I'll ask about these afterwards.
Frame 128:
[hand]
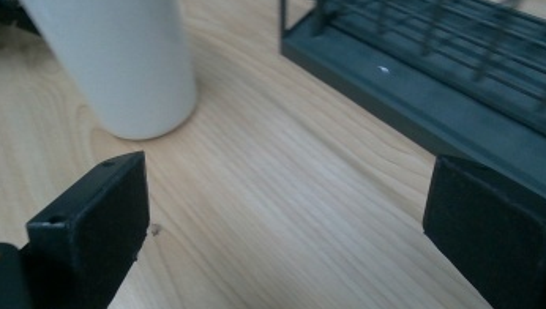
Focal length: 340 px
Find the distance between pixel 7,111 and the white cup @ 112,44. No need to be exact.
14 centimetres
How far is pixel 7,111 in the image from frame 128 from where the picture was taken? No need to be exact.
23 centimetres
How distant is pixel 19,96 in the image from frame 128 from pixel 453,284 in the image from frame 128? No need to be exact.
29 centimetres
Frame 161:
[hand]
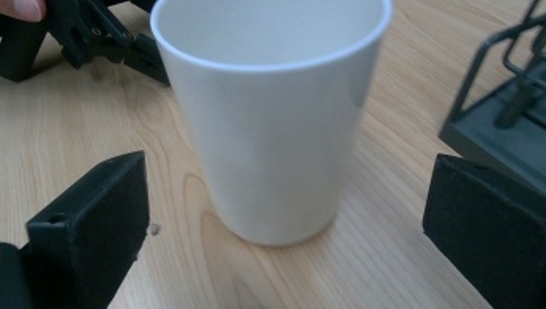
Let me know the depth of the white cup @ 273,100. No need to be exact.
9 centimetres
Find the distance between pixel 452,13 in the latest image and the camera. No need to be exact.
30 centimetres
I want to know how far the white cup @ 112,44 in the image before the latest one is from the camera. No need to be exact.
15 centimetres
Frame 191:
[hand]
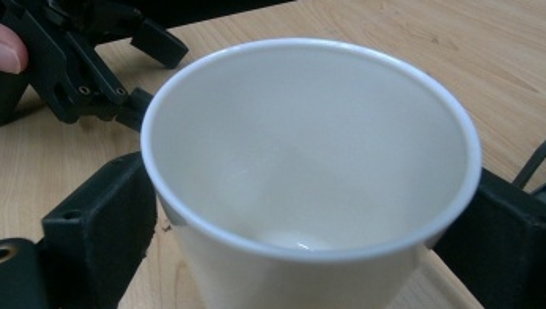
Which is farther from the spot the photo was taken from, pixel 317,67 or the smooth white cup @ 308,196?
The smooth white cup @ 308,196
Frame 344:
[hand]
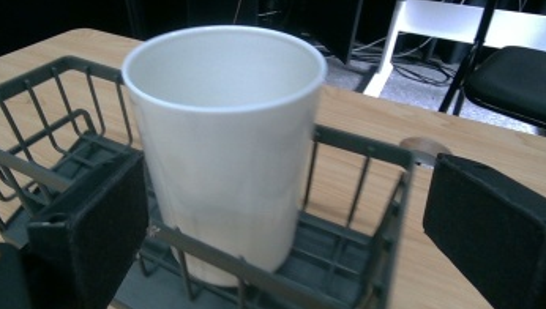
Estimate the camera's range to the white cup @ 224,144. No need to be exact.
11 centimetres
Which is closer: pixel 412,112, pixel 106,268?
Pixel 106,268
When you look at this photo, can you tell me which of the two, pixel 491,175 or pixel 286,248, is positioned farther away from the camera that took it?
Pixel 286,248
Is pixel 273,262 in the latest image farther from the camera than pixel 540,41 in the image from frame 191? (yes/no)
No
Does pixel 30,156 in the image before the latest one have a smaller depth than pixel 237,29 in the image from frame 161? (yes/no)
No
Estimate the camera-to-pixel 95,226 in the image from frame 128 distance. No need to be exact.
6 centimetres
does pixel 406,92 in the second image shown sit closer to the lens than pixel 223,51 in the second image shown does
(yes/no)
No
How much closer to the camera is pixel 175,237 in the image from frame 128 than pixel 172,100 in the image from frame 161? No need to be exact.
7 centimetres
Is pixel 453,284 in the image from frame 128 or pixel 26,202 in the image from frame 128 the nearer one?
Pixel 453,284 in the image from frame 128
